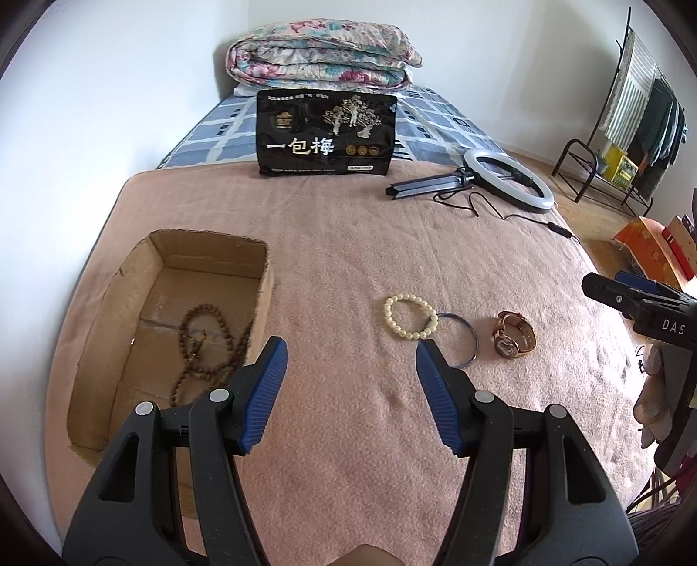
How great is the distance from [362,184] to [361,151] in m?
0.059

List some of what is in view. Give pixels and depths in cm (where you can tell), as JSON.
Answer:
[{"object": "brown bead necklace", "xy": [205, 344]}, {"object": "pink blanket", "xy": [349, 244], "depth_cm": 35.4}]

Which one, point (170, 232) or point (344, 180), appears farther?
point (344, 180)

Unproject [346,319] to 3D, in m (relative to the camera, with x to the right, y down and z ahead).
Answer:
(-0.004, 0.048, 0.286)

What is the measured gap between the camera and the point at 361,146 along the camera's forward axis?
16.61 inches

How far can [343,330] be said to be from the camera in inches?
10.94

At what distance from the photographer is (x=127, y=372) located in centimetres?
20.3

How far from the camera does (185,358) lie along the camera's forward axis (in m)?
0.226

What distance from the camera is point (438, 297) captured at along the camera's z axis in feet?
1.039

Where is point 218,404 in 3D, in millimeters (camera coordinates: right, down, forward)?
(-40, 40, 68)

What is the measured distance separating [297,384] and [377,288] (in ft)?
0.474

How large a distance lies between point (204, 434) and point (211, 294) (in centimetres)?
25.3

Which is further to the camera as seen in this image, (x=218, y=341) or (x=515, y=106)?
(x=515, y=106)

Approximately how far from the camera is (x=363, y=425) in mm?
219

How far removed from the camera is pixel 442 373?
3.39 inches

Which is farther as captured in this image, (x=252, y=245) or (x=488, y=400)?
(x=252, y=245)

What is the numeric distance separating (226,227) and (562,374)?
0.510 metres

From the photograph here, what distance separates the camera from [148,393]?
196 millimetres
